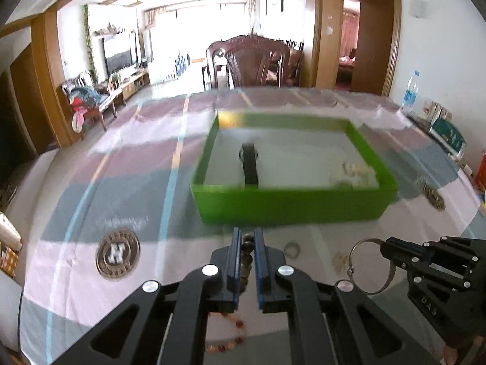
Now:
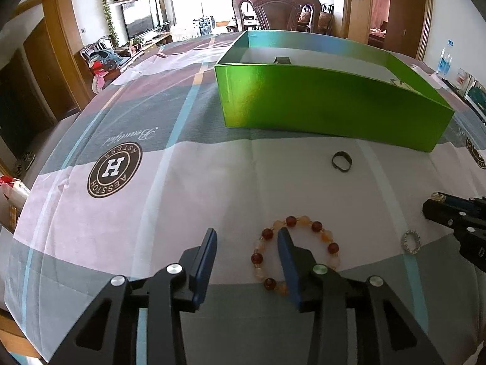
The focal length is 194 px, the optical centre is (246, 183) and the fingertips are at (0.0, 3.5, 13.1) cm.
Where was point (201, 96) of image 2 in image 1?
[180, 184]
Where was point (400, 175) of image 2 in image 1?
[344, 252]
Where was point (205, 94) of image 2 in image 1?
[183, 183]
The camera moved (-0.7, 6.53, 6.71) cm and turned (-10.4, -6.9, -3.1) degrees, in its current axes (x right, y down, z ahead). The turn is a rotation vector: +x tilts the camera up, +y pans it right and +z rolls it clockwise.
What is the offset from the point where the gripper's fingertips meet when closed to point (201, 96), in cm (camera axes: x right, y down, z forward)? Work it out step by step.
Match in image 1: (180, 184)
Lens distortion: too large to triangulate
Depth by eye ~ 25.3 cm
Right of the camera ~ -6.5 cm
Down from the camera ~ -12.5 cm
From the fingertips = (right, down, depth) - fingertips = (-6.5, -12.5, 25.3) - (0.0, 3.5, 13.1) = (-6.5, -16.0, 12.2) cm
Between the fingers? no
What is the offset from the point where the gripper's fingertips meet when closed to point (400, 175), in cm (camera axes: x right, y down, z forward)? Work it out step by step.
Match in image 1: (344, 252)
Lens distortion: too large to triangulate
Depth by eye ~ 15.2 cm
Right of the camera ~ 15.9 cm
Down from the camera ~ -0.8 cm
From the fingertips = (right, down, depth) - fingertips = (15.9, -0.8, 15.2) - (0.0, 3.5, 13.1) = (15.9, -4.3, 2.1) cm
Between the fingers? no
